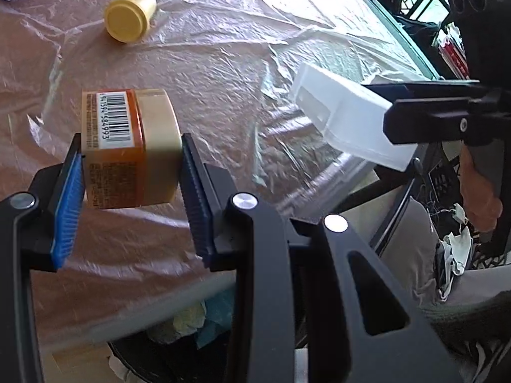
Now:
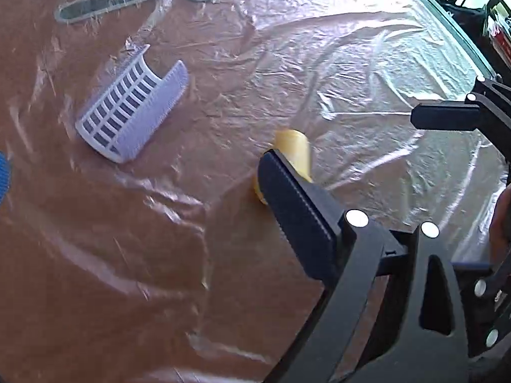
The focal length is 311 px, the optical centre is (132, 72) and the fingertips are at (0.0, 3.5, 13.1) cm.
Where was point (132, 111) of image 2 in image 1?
out of view
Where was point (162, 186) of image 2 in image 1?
[37, 18]
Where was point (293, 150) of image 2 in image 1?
[139, 0]
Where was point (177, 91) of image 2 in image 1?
out of view
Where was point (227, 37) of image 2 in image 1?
out of view
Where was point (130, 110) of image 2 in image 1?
out of view
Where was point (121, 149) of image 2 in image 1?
out of view
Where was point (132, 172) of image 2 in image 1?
[19, 9]
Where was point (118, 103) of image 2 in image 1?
out of view
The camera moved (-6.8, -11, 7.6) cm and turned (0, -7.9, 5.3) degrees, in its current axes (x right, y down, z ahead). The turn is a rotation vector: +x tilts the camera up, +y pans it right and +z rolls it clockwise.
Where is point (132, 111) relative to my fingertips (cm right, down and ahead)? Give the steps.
Match in image 1: out of view, so can't triangulate
Estimated depth ≈ 18.1 cm
Right of the camera = (x - centre x) × depth / focal length = (132 - 132) × 18.1 / 311 = 0.0 cm
Down from the camera = (y - centre y) × depth / focal length = (111 - 72) × 18.1 / 311 = 2.3 cm
Offset = (right, down, depth) - fingertips = (0.0, 2.3, 18.1) - (0.0, 3.5, 13.1) = (0.0, -1.2, 5.0) cm
Between the fingers? no
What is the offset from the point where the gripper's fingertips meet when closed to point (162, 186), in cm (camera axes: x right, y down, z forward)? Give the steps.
Match in image 1: (37, 18)
Lens distortion: small
Without the rotation = (37, 18) rotated by (0, 7.9, -5.3) degrees = (78, 27)
Shift in y = 27 - 186 = -159 px
Pixels from centre = 27 - 72 = -45 px
Depth = (focal length × move down - pixels from centre × move ahead) / shift = (311 × (-11) - (-45) × 7.6) / (-159) = (-3421 - (-342)) / (-159) = -3079 / (-159) = 19.4 cm
Right of the camera ≈ 2.0 cm
Down from the camera ≈ 7.5 cm
Offset = (right, down, depth) - fingertips = (2.0, 7.5, 19.4) - (0.0, 3.5, 13.1) = (2.0, 4.0, 6.3) cm
Between the fingers? no
